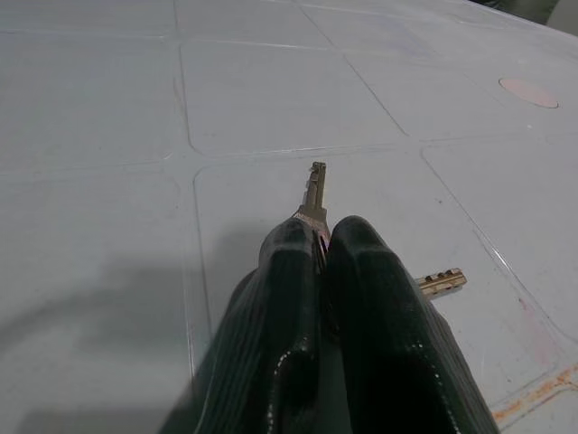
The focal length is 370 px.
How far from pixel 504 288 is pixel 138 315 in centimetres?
11.3

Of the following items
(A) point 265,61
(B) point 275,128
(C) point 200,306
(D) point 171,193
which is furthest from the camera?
(A) point 265,61

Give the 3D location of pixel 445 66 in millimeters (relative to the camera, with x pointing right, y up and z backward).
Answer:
(125, 118, -292)

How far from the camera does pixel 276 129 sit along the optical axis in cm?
16.3

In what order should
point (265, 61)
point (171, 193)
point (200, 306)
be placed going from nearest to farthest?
point (200, 306)
point (171, 193)
point (265, 61)

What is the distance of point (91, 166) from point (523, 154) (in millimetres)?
212

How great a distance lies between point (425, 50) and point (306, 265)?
0.993 feet

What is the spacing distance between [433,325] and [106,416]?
6.6 cm

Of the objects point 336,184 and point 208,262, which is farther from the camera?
point 336,184

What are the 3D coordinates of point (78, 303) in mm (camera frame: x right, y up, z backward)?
(-51, -21, -89)

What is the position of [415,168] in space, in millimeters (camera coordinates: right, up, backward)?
(57, 21, -165)

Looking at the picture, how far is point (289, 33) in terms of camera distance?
10.39 inches

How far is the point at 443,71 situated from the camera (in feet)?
0.920

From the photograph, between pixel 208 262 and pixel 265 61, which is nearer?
pixel 208 262

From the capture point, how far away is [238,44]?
8.87 inches

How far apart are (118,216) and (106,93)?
74mm

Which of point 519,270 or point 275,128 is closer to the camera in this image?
point 519,270

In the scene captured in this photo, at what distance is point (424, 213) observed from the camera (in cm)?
14.2

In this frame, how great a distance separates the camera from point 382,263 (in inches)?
2.89

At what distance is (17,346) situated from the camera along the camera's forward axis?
7.9 centimetres

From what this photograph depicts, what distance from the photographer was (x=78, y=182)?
116 mm

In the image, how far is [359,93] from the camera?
21.3 cm

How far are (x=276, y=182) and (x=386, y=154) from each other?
0.061 metres
